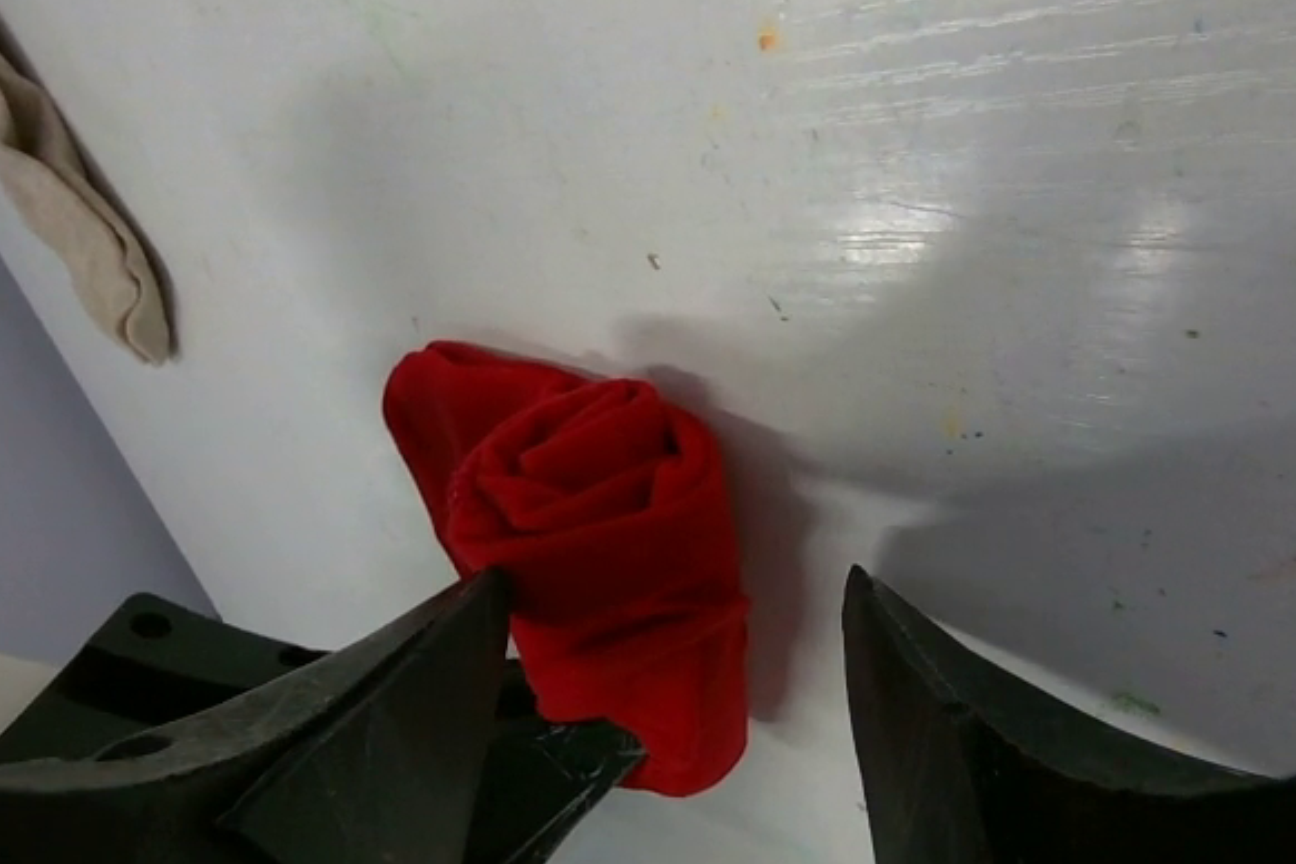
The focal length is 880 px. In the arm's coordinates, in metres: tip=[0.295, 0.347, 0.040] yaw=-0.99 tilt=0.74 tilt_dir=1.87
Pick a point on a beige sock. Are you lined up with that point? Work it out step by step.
Beige sock: at (21, 128)
Where the gripper would land if lowered vertically: (675, 591)
Error right in the picture ≈ -0.310 m
Error up in the picture ≈ 0.014 m
Picture right, in the arm's axes = (cos(yaw), sin(yaw)) = (cos(-0.99), sin(-0.99)) = (0.549, -0.836)
Picture up, in the arm's axes = (-sin(yaw), cos(yaw)) = (0.836, 0.549)
Move = error right × picture right + error up × picture up = -0.310 × (0.549, -0.836) + 0.014 × (0.836, 0.549) = (-0.158, 0.267) m
Goal = tip + move = (0.295, 0.347) + (-0.158, 0.267) = (0.137, 0.614) m
Length of the move = √((-0.158)² + 0.267²) = 0.310 m
Lined up (within 0.02 m)? 0.310 ≥ 0.02, so no
